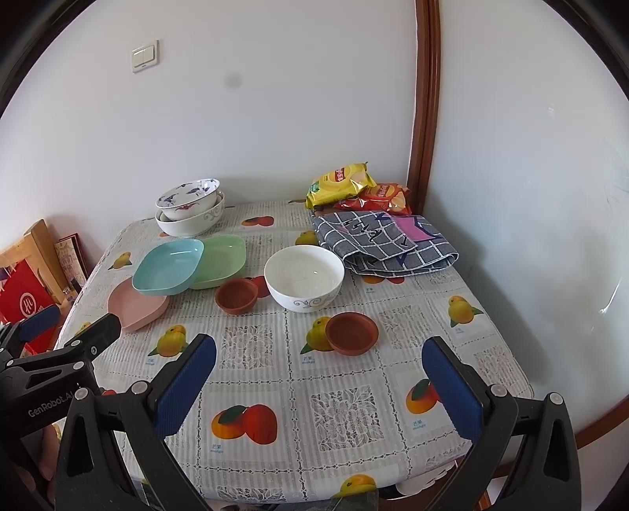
### Say whether the spot at pixel [319, 234] is located less than 9 inches from the camera that shot this. Yes or no?
No

### Say whether the spot at pixel [357, 441] is located less than 4.7 inches from the camera that shot this. Yes or no?
No

### Say whether the spot at pixel [441, 320] is located less than 30 inches from the camera that shot this. Yes or no?
Yes

